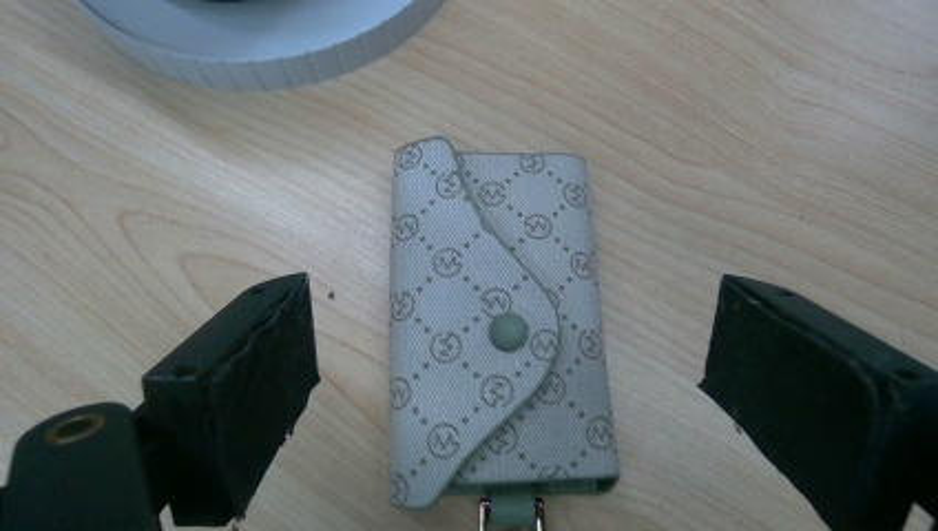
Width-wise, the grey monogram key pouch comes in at 6.1 cm.
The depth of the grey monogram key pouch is 12.8 cm.
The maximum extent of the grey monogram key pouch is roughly 10.0 cm.
